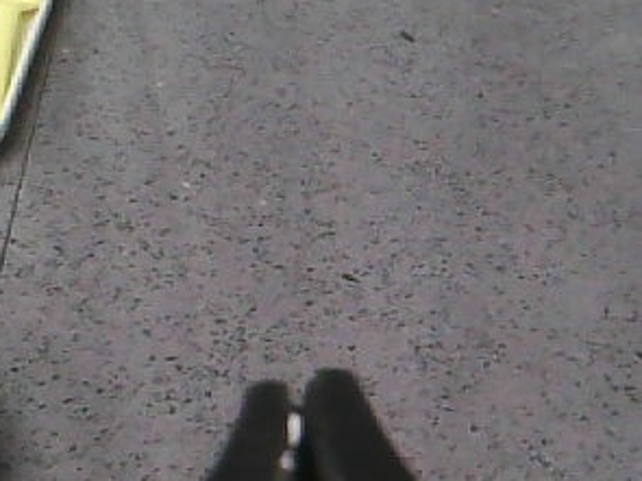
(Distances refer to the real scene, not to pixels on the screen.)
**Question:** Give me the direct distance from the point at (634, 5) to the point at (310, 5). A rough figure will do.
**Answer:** 17 cm

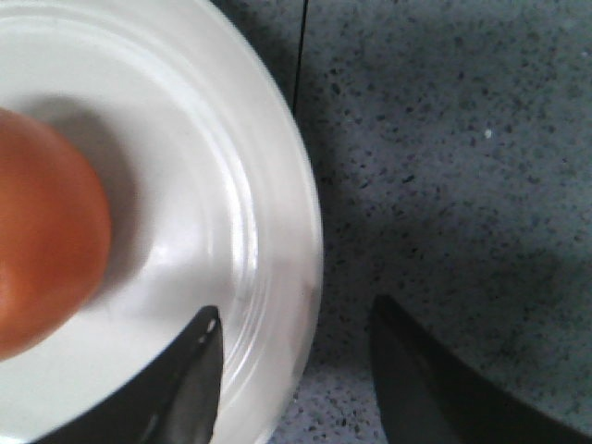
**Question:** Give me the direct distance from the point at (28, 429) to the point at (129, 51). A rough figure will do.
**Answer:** 14 cm

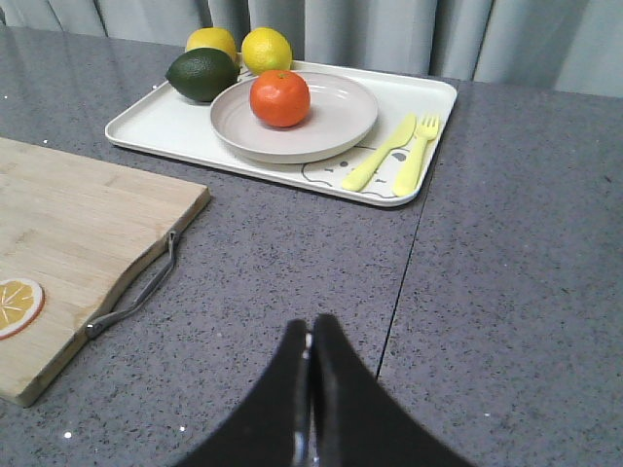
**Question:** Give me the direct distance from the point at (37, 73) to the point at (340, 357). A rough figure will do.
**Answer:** 80 cm

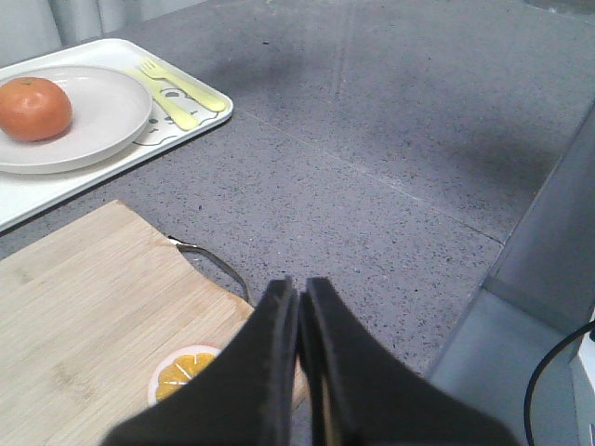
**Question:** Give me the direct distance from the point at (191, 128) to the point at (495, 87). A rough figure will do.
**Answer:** 43 cm

